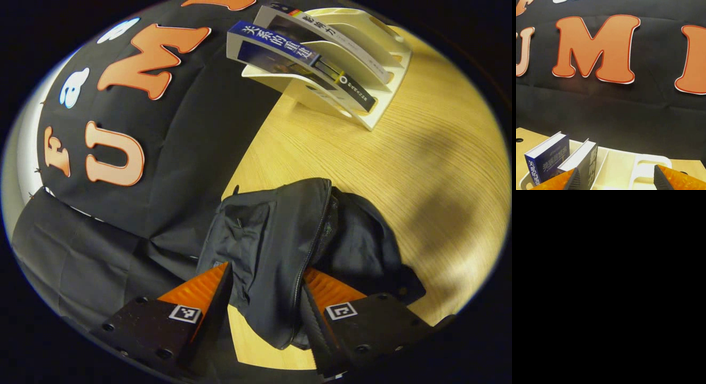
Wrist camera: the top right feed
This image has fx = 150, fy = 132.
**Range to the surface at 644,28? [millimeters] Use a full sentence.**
From where the picture was taken, the surface at 644,28 is about 474 mm away.

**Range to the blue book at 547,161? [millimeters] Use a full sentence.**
From where the picture was taken, the blue book at 547,161 is about 284 mm away.

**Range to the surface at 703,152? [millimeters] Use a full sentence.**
From where the picture was taken, the surface at 703,152 is about 543 mm away.

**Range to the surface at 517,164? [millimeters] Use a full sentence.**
From where the picture was taken, the surface at 517,164 is about 420 mm away.

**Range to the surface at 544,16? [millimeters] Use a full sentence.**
From where the picture was taken, the surface at 544,16 is about 558 mm away.

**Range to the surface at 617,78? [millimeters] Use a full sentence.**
From where the picture was taken, the surface at 617,78 is about 542 mm away.

